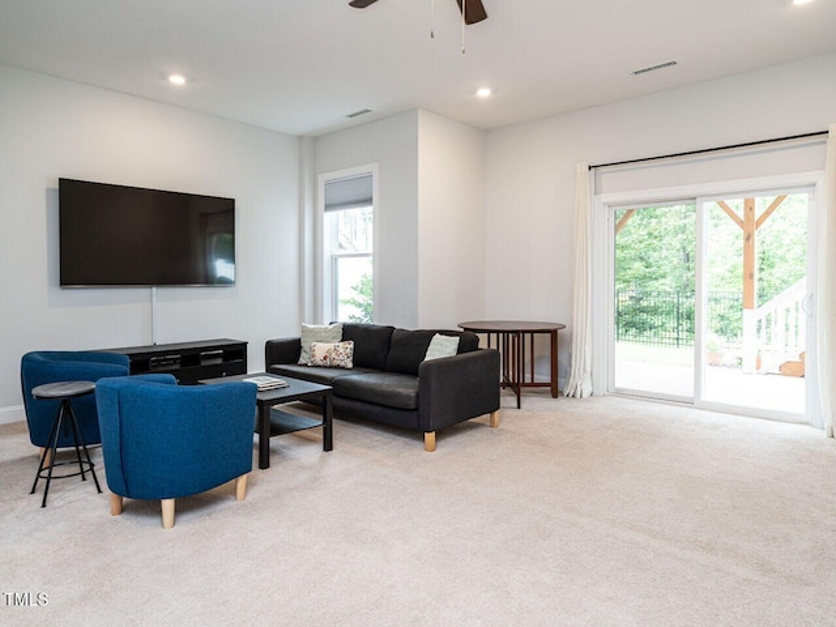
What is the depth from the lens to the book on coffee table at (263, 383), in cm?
405.9
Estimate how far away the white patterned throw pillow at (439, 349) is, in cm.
460.2
